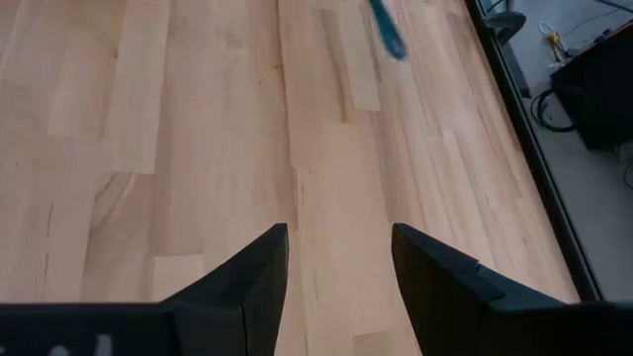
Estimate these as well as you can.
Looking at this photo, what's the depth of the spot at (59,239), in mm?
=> Maybe 259 mm.
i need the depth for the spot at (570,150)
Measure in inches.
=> 79.3 in or so.
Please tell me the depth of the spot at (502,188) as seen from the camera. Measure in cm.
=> The spot at (502,188) sits about 46.2 cm away.
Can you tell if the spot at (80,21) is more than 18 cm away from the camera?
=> yes
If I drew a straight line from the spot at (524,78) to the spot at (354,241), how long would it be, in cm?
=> I get 255.1 cm.
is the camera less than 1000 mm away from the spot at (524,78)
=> no
